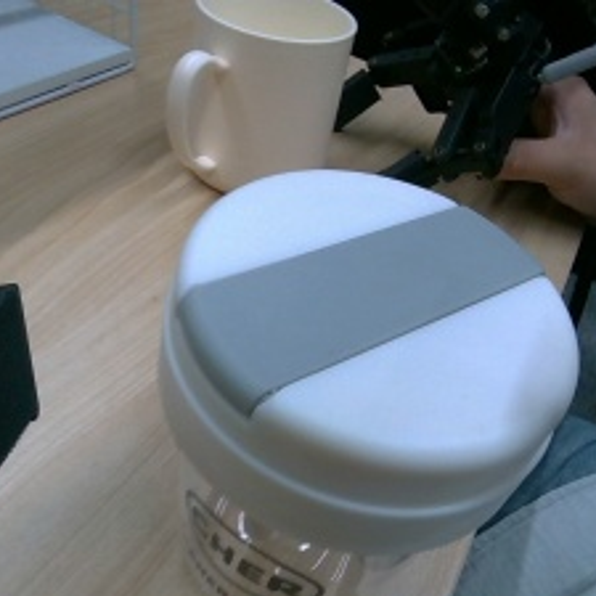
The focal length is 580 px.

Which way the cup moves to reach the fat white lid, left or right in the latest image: right.
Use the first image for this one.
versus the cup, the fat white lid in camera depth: closer
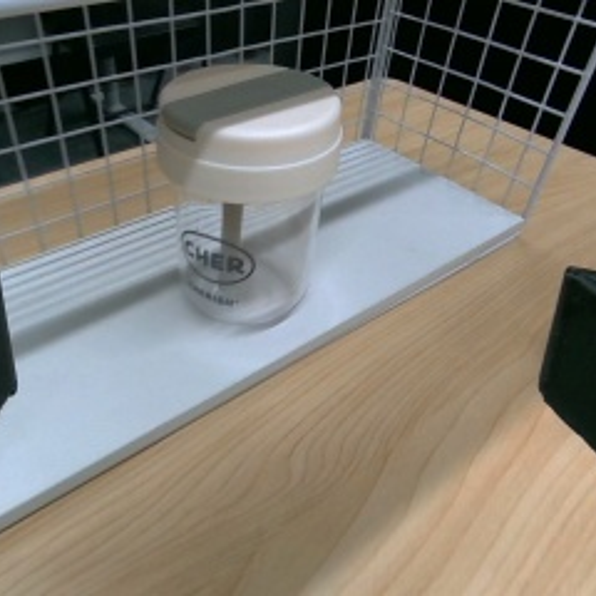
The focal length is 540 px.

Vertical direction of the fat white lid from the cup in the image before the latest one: down
